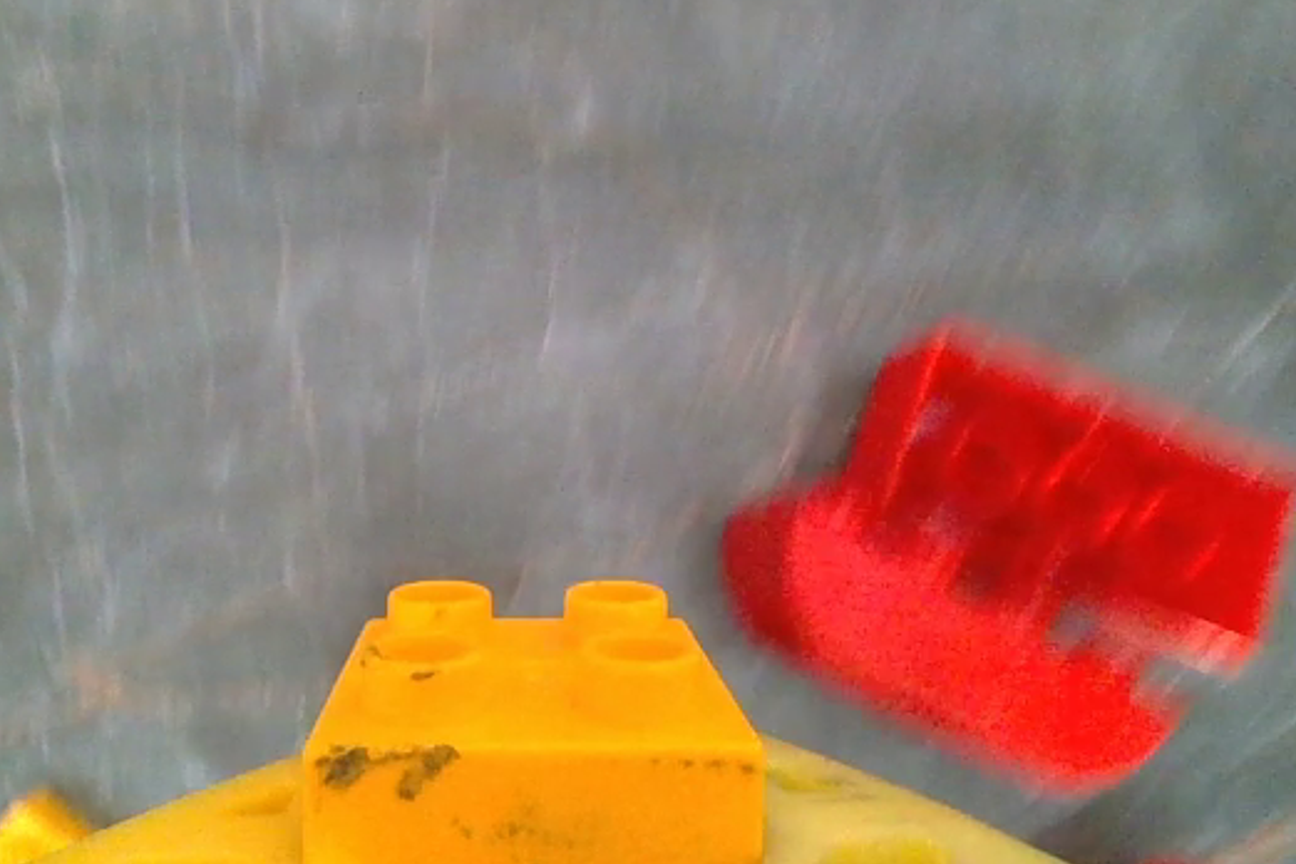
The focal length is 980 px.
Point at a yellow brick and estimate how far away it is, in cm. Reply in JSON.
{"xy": [535, 790], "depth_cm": 5.8}
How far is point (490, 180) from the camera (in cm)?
17.0
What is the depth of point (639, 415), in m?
0.168
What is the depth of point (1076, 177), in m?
0.181
